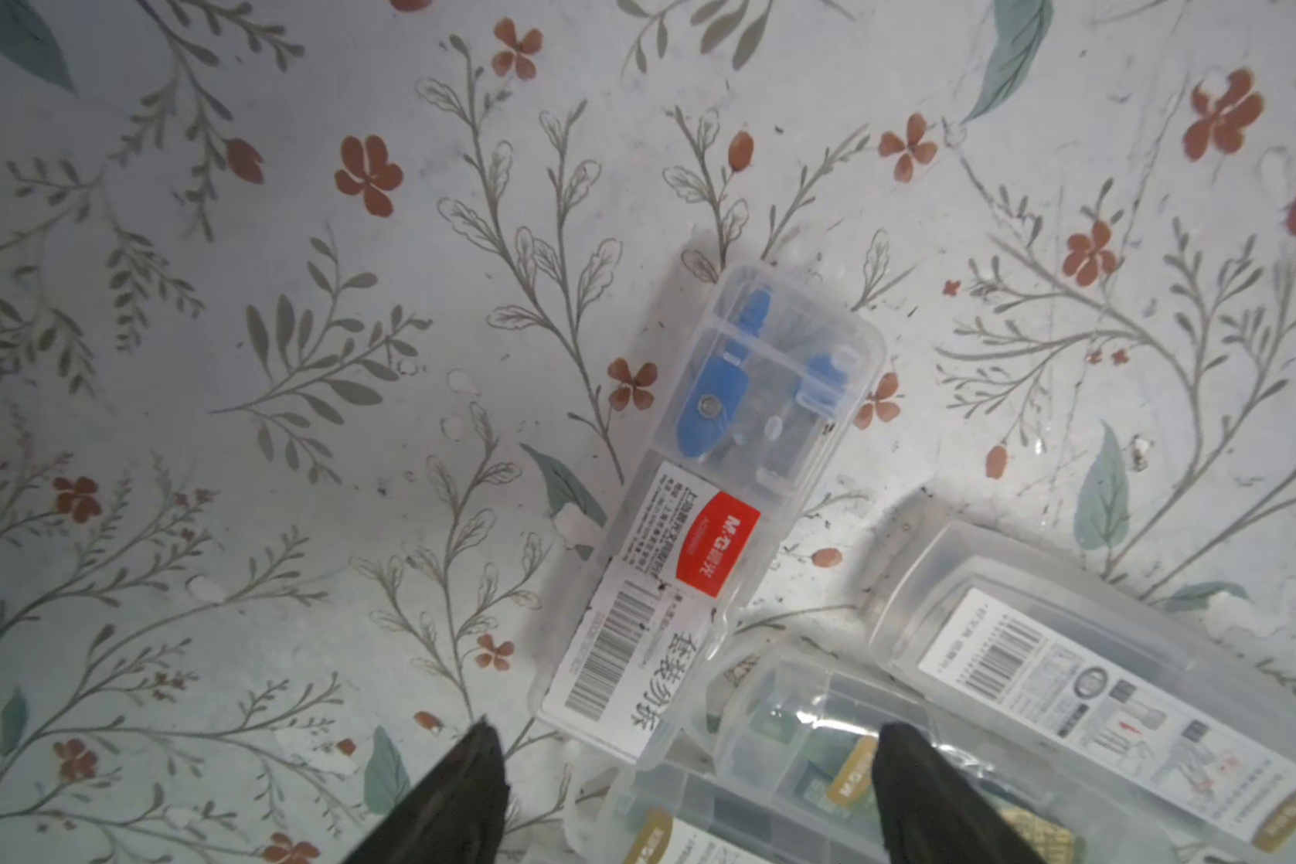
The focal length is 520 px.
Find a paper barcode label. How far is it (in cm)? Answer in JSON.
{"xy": [997, 654], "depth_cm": 12.9}
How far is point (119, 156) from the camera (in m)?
0.130
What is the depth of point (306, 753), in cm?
17.1
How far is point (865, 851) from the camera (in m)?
0.148
